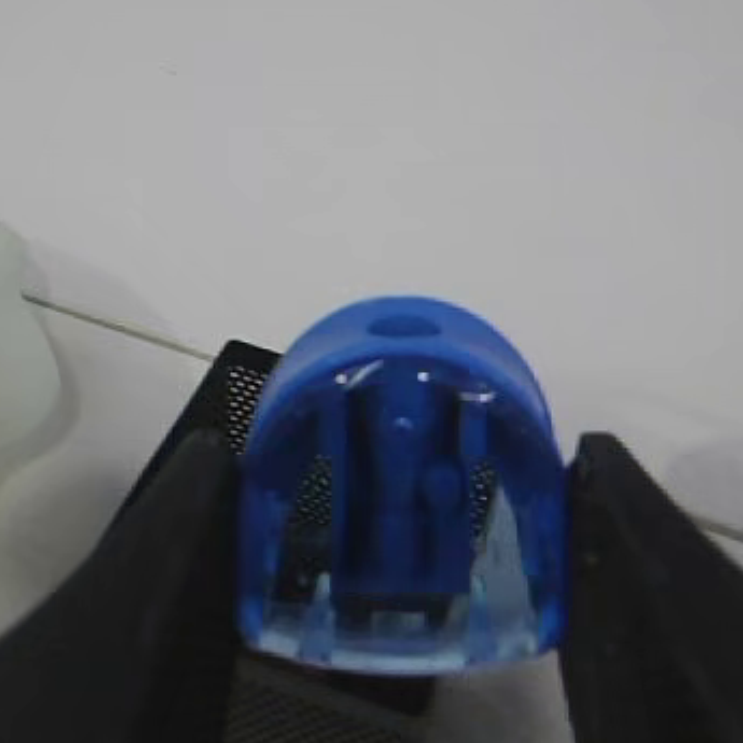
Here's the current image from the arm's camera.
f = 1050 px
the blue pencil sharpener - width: 1.3 inches
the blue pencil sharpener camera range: 4.4 inches
